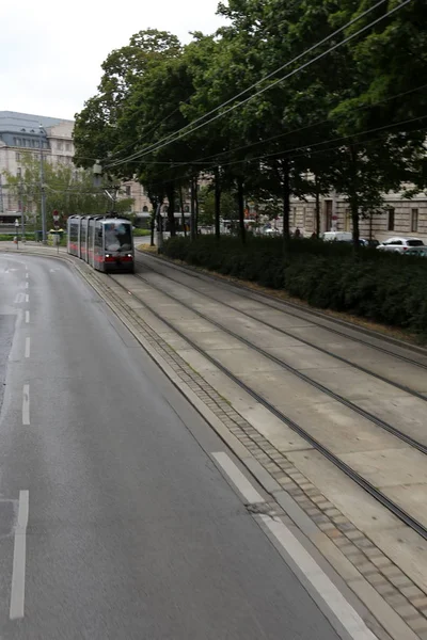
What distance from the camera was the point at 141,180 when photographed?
134ft

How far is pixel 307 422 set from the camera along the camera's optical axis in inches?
378

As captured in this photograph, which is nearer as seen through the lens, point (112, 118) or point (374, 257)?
point (374, 257)

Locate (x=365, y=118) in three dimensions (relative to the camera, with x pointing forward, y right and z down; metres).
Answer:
(16.33, 3.71, -4.91)

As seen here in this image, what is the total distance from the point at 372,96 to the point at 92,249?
80.4 ft

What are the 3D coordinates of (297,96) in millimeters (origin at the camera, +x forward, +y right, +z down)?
(20969, 2627, -7010)

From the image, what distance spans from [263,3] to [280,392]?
1783 centimetres

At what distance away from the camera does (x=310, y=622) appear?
15.6 feet

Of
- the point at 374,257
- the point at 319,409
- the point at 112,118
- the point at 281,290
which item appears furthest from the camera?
the point at 112,118

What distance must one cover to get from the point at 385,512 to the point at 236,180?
28863mm

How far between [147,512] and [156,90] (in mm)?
32304

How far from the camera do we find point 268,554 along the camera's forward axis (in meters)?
5.75

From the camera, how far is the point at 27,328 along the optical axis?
18.0 metres

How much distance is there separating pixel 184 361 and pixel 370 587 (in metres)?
8.89

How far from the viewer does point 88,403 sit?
1066 centimetres

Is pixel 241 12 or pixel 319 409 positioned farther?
pixel 241 12

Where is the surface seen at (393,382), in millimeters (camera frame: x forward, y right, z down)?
(12016, 3231, 1122)

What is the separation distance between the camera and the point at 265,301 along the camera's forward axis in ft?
78.7

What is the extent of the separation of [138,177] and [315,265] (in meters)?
23.2

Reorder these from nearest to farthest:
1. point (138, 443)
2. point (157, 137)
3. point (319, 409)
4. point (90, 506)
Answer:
point (90, 506) < point (138, 443) < point (319, 409) < point (157, 137)

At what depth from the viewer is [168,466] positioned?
792 cm

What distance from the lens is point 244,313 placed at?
834 inches
